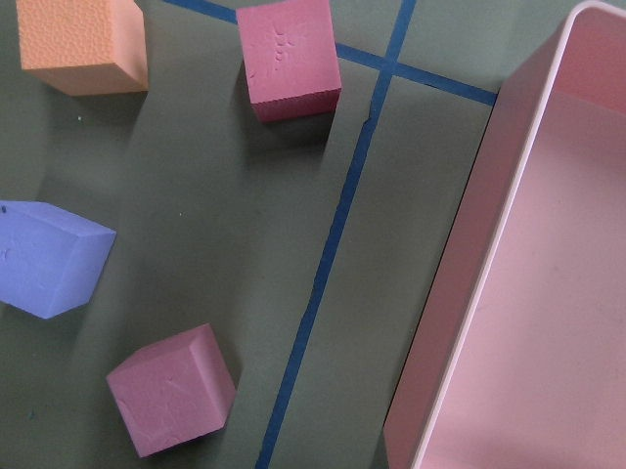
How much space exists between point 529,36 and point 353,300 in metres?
0.247

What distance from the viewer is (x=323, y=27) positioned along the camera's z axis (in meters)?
0.291

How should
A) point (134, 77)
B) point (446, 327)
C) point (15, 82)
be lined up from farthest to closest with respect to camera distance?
point (15, 82)
point (134, 77)
point (446, 327)

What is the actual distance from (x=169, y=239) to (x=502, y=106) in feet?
0.880

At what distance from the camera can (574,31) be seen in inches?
10.98

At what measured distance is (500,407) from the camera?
1.180 ft

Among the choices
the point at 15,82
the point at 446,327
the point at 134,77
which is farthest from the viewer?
the point at 15,82

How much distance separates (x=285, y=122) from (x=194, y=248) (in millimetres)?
121

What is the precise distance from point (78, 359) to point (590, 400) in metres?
0.408

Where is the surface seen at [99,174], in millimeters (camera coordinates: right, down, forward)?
(-166, -45, 350)

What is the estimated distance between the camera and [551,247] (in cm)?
35.6

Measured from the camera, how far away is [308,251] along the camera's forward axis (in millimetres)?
354

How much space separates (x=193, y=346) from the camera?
30.1 centimetres

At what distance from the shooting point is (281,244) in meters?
0.354

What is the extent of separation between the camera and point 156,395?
0.298 metres

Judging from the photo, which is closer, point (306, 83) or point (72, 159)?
point (306, 83)

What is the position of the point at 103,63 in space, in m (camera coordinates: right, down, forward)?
(-0.134, -0.109, 0.288)

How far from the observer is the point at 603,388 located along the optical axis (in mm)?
361

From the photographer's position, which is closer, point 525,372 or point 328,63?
point 328,63

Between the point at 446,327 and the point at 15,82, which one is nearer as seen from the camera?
the point at 446,327

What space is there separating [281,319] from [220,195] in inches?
4.24

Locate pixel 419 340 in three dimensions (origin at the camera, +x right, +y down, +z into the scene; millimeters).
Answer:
(78, 80, 337)

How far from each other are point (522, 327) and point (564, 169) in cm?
12.9
